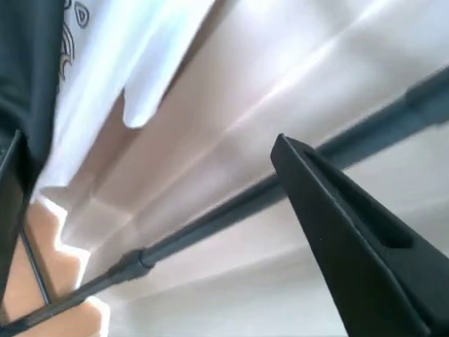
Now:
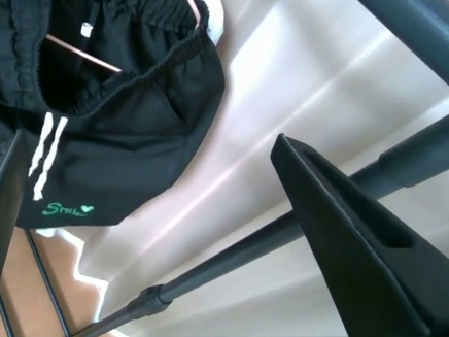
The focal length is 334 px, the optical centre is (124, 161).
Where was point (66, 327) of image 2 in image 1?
[46, 294]
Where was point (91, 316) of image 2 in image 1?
[71, 285]
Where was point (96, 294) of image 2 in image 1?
[77, 264]
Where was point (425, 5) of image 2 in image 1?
out of view
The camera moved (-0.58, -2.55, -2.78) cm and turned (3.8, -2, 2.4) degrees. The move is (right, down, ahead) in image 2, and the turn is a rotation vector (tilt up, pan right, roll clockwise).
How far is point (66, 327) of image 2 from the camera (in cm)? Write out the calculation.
Same point in image 1: (46, 294)
Lens distortion: small
Without the rotation = (46, 294) rotated by (-3.8, 2, -2.4) degrees = (62, 322)
Shift in y = 322 - 327 = -5 px, too small to triangulate
Depth: about 110.5 cm
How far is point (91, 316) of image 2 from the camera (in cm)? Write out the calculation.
Same point in image 1: (71, 285)
Lens distortion: small
Without the rotation = (71, 285) rotated by (-3.8, 2, -2.4) degrees = (87, 312)
Shift in x = 87 - 91 = -4 px, too small to triangulate
Depth: about 115.3 cm
